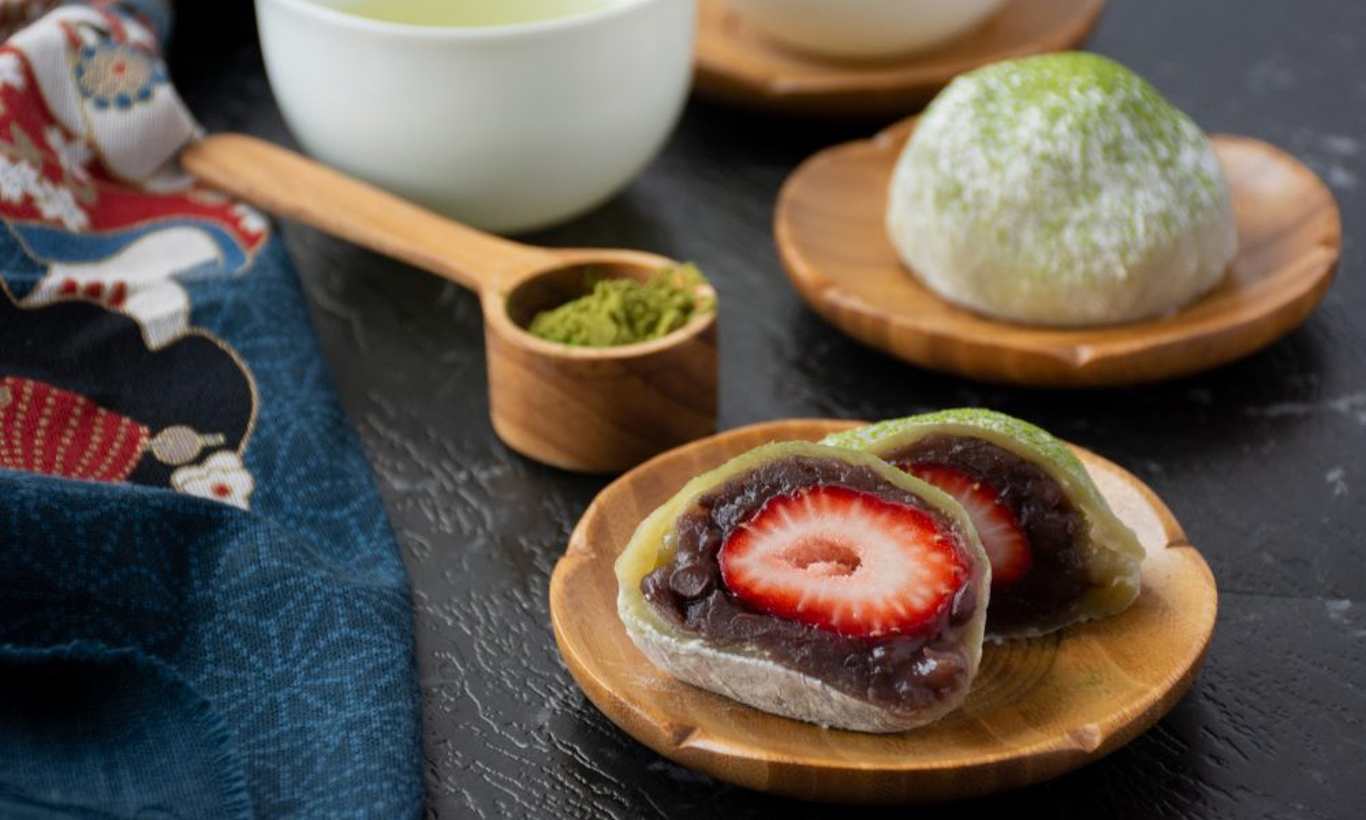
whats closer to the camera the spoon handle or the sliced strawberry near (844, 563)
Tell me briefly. Should be the sliced strawberry.
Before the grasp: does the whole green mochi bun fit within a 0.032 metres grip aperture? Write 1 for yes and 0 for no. 0
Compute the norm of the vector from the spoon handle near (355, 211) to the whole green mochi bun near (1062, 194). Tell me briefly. Somewhere around 0.137 metres.
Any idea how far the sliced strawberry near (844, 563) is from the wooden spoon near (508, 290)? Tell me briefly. 0.111 metres
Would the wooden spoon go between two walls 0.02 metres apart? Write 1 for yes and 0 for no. 0
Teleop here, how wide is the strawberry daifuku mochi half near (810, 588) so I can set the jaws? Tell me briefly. About 0.055 metres across.
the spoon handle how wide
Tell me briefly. Probably around 0.011 metres.
